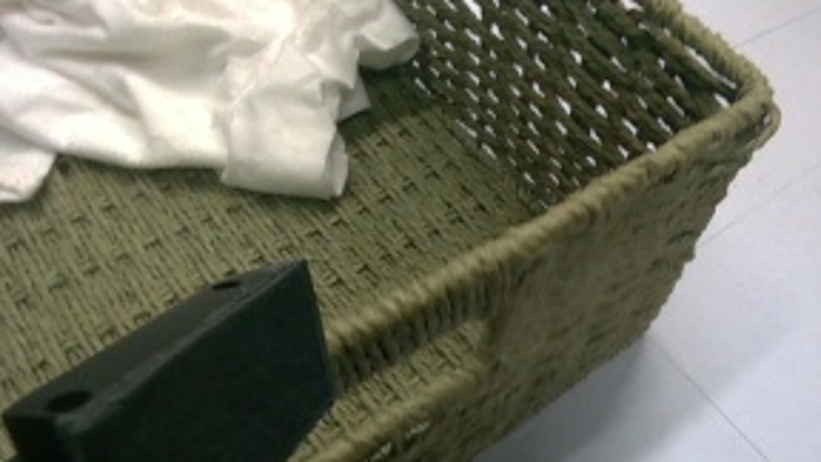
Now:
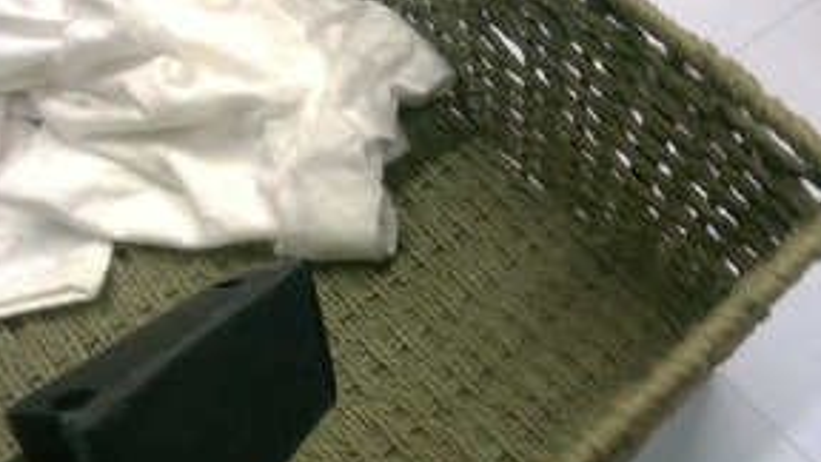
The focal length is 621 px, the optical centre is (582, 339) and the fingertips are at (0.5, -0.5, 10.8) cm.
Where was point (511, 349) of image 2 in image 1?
[446, 292]
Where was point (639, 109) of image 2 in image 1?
[579, 47]
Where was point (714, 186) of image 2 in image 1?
[642, 117]
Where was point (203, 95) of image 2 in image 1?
[169, 22]
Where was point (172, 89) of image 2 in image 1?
[139, 13]
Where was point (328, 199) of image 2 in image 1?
[280, 129]
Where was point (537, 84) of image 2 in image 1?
[492, 39]
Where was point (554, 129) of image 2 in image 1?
[506, 86]
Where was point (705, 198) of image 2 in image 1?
[634, 132]
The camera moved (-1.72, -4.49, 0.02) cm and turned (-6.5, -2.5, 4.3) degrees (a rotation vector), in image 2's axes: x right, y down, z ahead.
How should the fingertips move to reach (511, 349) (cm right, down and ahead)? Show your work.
Same point in image 1: (446, 292)
Lens distortion: small
Corrected for the turn = (446, 292) rotated by (6.5, 2.5, -4.3) degrees = (467, 230)
Disparity in y = 230 − 349 = -119 px
Pixels from centre = 230 − 339 = -109 px
Depth = (focal length × move down − pixels from centre × move ahead) ÷ disparity = (621 × (-4.49) − (-109) × 0.02) ÷ (-119) = (-2788.29 − (-2.18)) ÷ (-119) = -2786.11 ÷ (-119) = 23.4 cm
Right of the camera = (x − centre x) × depth ÷ focal length = (511 − 582) × 23.4 ÷ 621 = -2.7 cm
Down from the camera = (y − centre y) × depth ÷ focal length = (349 − 339) × 23.4 ÷ 621 = 0.4 cm
Offset = (right, down, depth) − fingertips = (-2.7, 0.4, 23.4) − (0.5, -0.5, 10.8) = (-3.2, 0.9, 12.6) cm
Between the fingers? no
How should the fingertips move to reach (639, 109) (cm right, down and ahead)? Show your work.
Same point in image 1: (579, 47)
Lens distortion: small
Corrected for the turn = (579, 47) rotated by (6.5, 2.5, -4.3) degrees = (581, -44)
Disparity in y = -44 − 109 = -153 px
Pixels from centre = -44 − 339 = -383 px
Depth = (focal length × move down − pixels from centre × move ahead) ÷ disparity = (621 × (-4.49) − (-383) × 0.02) ÷ (-153) = (-2788.29 − (-7.66)) ÷ (-153) = -2780.63 ÷ (-153) = 18.2 cm
Right of the camera = (x − centre x) × depth ÷ focal length = (639 − 582) × 18.2 ÷ 621 = 1.7 cm
Down from the camera = (y − centre y) × depth ÷ focal length = (109 − 339) × 18.2 ÷ 621 = -6.7 cm
Offset = (right, down, depth) − fingertips = (1.7, -6.7, 18.2) − (0.5, -0.5, 10.8) = (1.2, -6.2, 7.4) cm
Between the fingers? no
